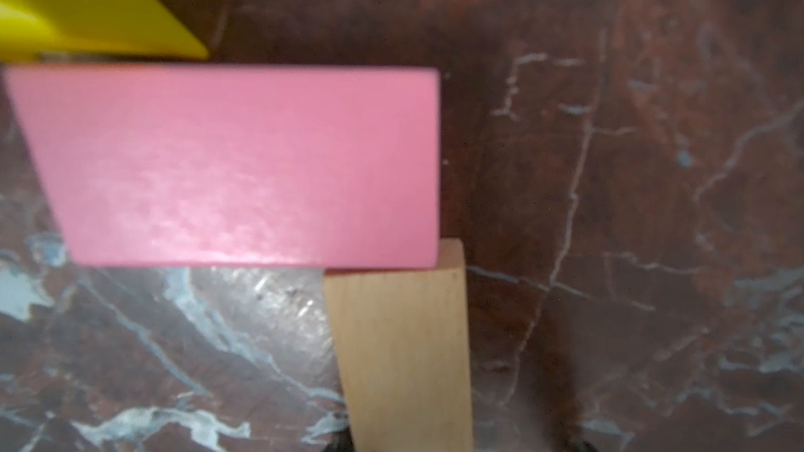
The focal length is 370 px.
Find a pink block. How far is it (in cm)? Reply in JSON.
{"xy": [199, 165], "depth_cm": 5.6}
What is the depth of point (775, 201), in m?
0.075
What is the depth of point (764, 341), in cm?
8.6
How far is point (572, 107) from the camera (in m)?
0.068
